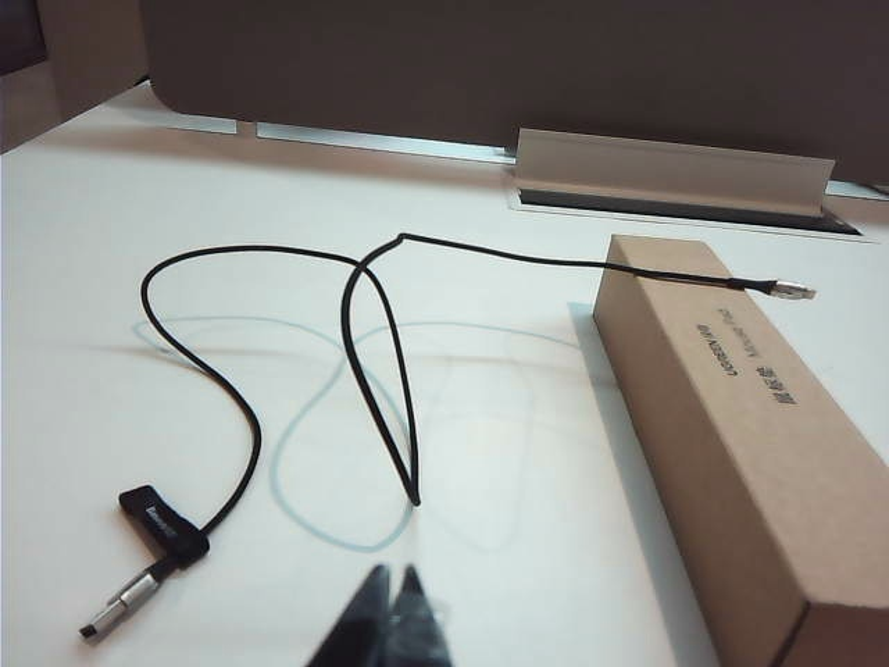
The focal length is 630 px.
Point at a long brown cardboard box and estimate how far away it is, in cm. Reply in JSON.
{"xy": [773, 487], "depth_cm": 23.7}
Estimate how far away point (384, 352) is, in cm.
40.1
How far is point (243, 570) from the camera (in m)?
0.26
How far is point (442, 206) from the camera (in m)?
0.63
